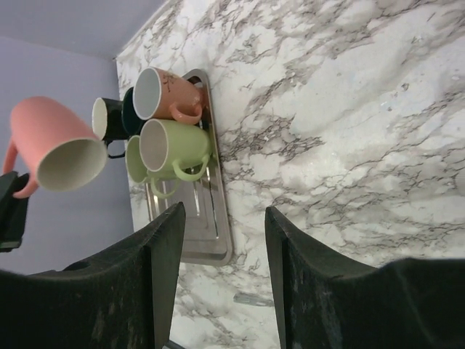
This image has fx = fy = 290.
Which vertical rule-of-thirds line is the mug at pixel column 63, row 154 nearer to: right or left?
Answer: left
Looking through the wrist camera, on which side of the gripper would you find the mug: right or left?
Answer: left
